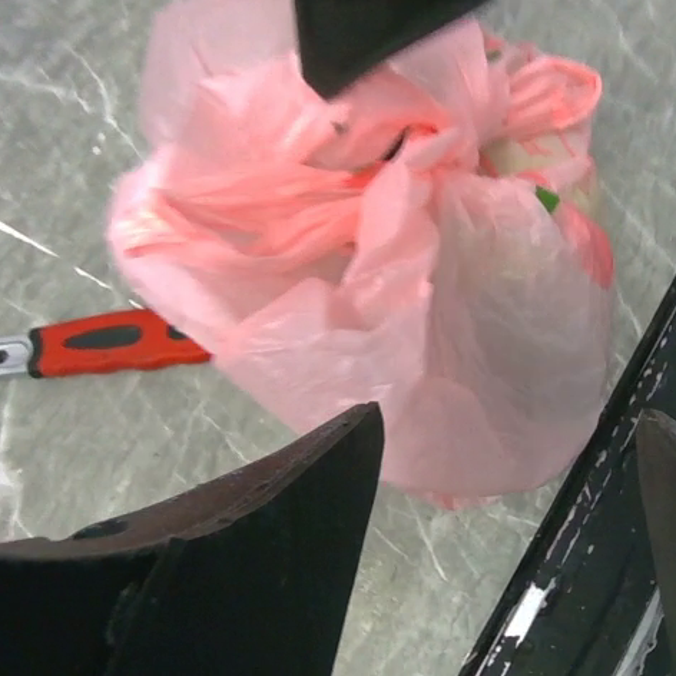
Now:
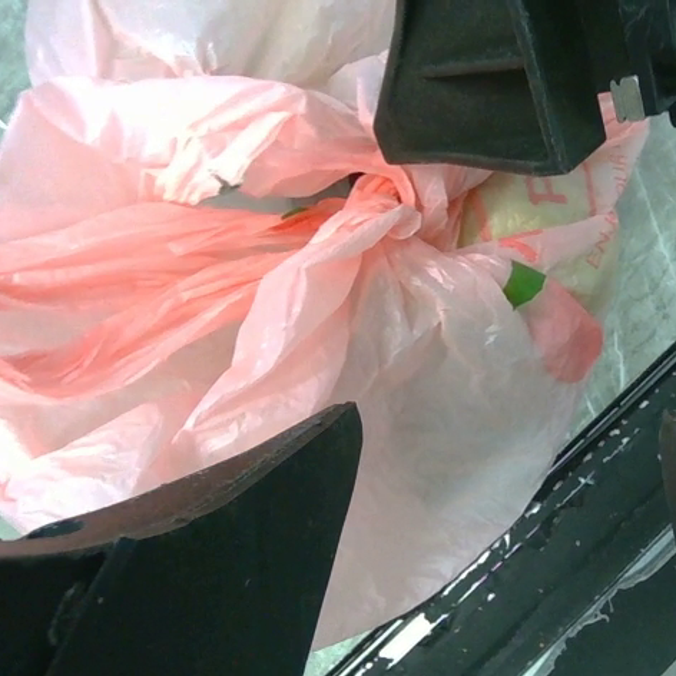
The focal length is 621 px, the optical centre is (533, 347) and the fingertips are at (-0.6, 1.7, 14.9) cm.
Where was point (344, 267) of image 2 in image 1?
[425, 172]
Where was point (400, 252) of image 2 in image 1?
[456, 173]
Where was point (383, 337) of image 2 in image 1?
[458, 236]
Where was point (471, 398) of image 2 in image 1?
[531, 295]
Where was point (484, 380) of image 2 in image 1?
[538, 277]
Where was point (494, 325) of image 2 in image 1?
[536, 224]
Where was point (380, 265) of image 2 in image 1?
[445, 181]
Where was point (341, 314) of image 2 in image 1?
[428, 212]
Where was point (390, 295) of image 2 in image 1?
[457, 204]
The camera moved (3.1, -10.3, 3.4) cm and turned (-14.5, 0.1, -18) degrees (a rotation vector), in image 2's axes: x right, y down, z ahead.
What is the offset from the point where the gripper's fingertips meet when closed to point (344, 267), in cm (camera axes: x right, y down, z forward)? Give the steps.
Same point in image 1: (425, 172)
Lens distortion: small
Without the rotation = (425, 172) rotated by (14.5, -0.1, 18) degrees = (504, -42)
Shift in y = -42 - 267 = -309 px
Pixels from centre = -42 - 347 = -389 px
Depth = (focal length × move down - pixels from centre × move ahead) / shift = (621 × (-10.3) - (-389) × 3.4) / (-309) = (-6396.3 - (-1322.6)) / (-309) = -5073.7 / (-309) = 16.4 cm
Right of the camera = (x - centre x) × depth / focal length = (344 - 533) × 16.4 / 621 = -5.0 cm
Down from the camera = (y - centre y) × depth / focal length = (267 - 347) × 16.4 / 621 = -2.1 cm
From the fingertips = (right, down, depth) - fingertips = (-5.0, -2.1, 16.4) - (-0.6, 1.7, 14.9) = (-4.4, -3.8, 1.5) cm
Would the fingertips close on that exact spot? no
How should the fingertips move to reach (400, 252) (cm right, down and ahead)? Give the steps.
Same point in image 1: (456, 173)
Lens distortion: small
Without the rotation = (456, 173) rotated by (14.5, -0.1, 18) degrees = (537, -29)
Shift in y = -29 - 252 = -281 px
Pixels from centre = -29 - 347 = -376 px
Depth = (focal length × move down - pixels from centre × move ahead) / shift = (621 × (-10.3) - (-376) × 3.4) / (-281) = (-6396.3 - (-1278.4)) / (-281) = -5117.9 / (-281) = 18.2 cm
Right of the camera = (x - centre x) × depth / focal length = (400 - 533) × 18.2 / 621 = -3.9 cm
Down from the camera = (y - centre y) × depth / focal length = (252 - 347) × 18.2 / 621 = -2.8 cm
From the fingertips = (right, down, depth) - fingertips = (-3.9, -2.8, 18.2) - (-0.6, 1.7, 14.9) = (-3.3, -4.5, 3.3) cm
Would the fingertips close on that exact spot? no
